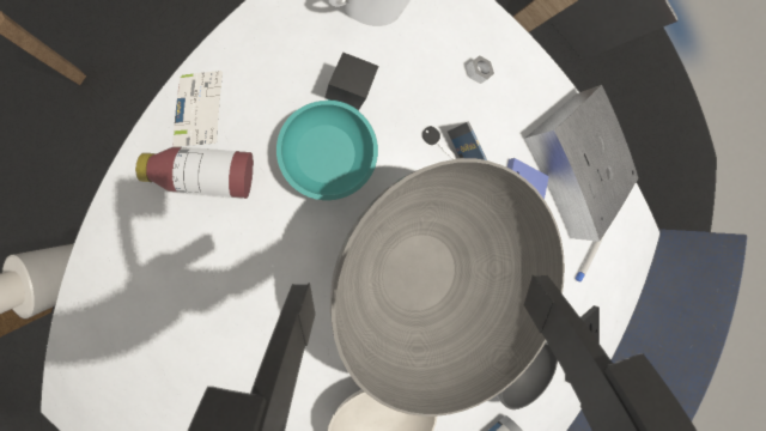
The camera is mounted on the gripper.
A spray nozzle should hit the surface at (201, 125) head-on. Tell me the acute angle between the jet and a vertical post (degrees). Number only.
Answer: 0
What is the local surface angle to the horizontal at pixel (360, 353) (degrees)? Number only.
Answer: 67
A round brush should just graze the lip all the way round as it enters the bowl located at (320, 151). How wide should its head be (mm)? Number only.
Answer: 92
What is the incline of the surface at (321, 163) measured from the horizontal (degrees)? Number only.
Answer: 0
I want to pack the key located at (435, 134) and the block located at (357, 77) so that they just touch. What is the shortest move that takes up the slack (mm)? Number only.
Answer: 79
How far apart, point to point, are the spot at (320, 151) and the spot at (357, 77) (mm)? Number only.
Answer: 87
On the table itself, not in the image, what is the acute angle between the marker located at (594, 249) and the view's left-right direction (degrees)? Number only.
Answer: 49
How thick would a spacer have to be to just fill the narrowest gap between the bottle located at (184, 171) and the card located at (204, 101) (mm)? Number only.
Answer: 13
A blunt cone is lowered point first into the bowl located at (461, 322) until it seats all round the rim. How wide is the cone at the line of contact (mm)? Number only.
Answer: 224
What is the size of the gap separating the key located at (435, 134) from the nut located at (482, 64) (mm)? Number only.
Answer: 96
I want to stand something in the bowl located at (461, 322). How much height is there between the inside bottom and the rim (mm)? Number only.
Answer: 113
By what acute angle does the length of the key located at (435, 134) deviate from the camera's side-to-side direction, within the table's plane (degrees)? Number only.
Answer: 40
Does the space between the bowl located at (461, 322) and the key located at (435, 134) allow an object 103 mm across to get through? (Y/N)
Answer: N.
